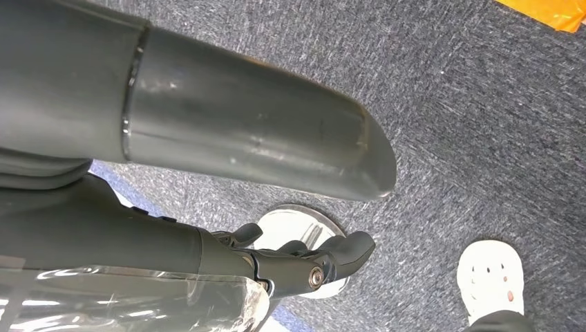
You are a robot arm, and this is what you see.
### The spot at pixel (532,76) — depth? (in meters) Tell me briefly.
Maybe 0.496 m.

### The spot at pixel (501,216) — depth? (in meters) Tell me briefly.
Maybe 0.607 m.

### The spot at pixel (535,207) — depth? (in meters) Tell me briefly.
Maybe 0.570 m.

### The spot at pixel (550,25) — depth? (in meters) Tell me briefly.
Maybe 0.463 m.

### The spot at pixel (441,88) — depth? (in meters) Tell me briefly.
Maybe 0.566 m.

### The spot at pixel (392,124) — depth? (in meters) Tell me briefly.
Maybe 0.638 m.

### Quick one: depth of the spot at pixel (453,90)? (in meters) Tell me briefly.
Looks like 0.558 m.

